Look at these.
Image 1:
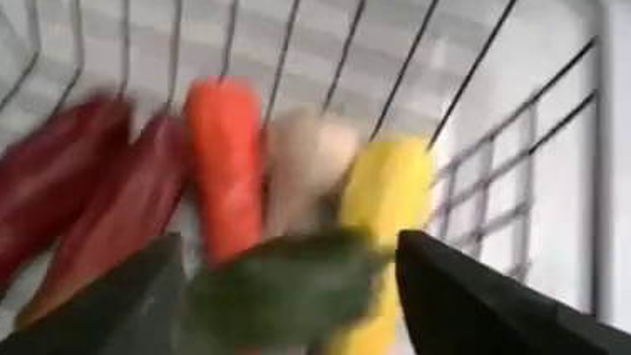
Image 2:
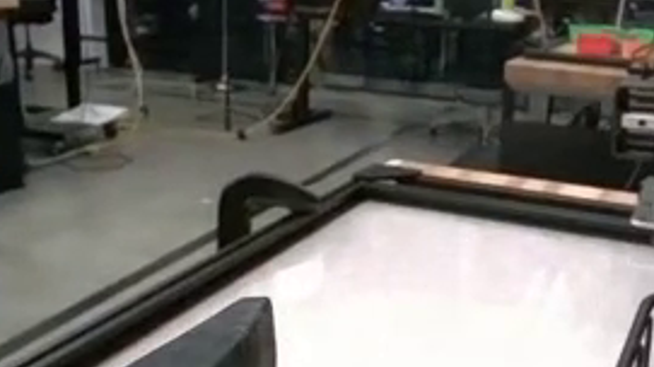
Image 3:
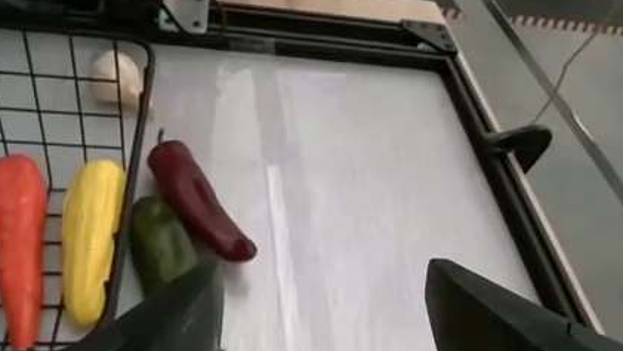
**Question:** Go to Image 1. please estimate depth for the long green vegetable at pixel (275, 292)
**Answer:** 18.5 cm

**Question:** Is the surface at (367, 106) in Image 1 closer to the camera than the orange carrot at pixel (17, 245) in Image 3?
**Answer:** No

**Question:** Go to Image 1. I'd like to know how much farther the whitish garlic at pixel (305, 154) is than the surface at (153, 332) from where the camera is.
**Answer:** 18.5 cm

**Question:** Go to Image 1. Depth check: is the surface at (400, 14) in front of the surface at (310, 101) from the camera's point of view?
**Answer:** No

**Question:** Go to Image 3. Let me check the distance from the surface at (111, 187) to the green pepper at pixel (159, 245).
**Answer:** 6.0 cm

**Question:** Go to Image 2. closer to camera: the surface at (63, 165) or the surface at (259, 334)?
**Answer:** The surface at (259, 334)

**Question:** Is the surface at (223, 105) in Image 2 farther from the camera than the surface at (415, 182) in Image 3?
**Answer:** Yes

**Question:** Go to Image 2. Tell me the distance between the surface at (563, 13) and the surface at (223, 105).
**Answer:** 229.5 cm

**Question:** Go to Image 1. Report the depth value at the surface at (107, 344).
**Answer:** 6.1 cm

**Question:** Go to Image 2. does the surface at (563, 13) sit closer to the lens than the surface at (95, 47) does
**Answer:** Yes

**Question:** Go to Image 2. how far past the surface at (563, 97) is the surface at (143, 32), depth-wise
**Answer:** 292.1 cm

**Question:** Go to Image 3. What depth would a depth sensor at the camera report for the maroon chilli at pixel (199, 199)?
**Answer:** 35.5 cm

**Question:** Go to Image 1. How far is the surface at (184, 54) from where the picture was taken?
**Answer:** 35.5 cm

